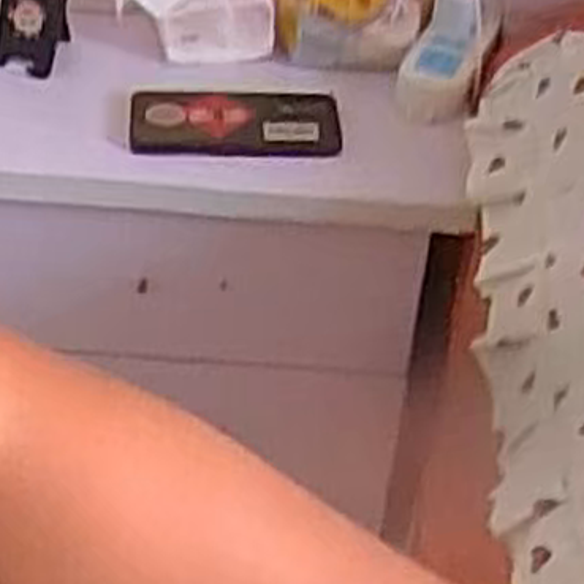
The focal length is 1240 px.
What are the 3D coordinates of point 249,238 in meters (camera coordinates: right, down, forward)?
(-0.033, -0.041, 0.958)

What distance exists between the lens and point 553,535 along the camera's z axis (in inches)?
27.29

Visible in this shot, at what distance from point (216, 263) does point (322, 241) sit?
0.288 ft

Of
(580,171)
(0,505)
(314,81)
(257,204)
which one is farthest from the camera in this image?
(314,81)

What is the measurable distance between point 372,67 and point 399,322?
21.0cm

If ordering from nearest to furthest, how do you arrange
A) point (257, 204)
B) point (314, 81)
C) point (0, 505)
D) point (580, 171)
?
point (0, 505), point (580, 171), point (257, 204), point (314, 81)

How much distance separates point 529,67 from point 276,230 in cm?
22.8

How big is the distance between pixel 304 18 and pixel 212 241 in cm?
19.8

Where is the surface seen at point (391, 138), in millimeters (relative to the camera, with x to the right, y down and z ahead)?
(79, -121, 995)

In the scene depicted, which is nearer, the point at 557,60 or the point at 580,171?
the point at 580,171

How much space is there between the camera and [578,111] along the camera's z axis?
878 mm

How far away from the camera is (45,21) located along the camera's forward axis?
3.327 ft

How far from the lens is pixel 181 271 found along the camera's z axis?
990 mm

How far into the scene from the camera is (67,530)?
330 mm

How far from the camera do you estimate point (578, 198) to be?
82.7 centimetres

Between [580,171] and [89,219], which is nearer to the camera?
[580,171]

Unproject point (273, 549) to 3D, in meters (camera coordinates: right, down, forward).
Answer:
(-0.005, 0.074, 0.351)

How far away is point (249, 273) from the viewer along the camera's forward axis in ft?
3.236

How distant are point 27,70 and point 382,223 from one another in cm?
31.8

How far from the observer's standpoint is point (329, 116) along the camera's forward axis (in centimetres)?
99.0

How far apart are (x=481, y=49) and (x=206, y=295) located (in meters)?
0.302

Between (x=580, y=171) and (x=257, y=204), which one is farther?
(x=257, y=204)

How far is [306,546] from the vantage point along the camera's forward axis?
0.357m
